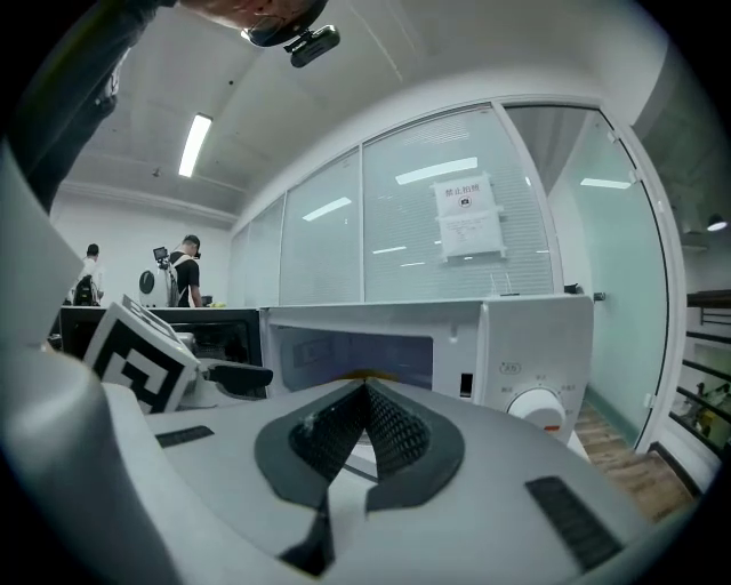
1. What is the depth value of the spot at pixel [374, 224]?
Roughly 111.7 centimeters.
2. Estimate the camera's range to the spot at pixel [331, 357].
Roughly 45.6 centimeters.
3. What is the depth value of the spot at pixel [314, 358]?
Roughly 41.1 centimeters.
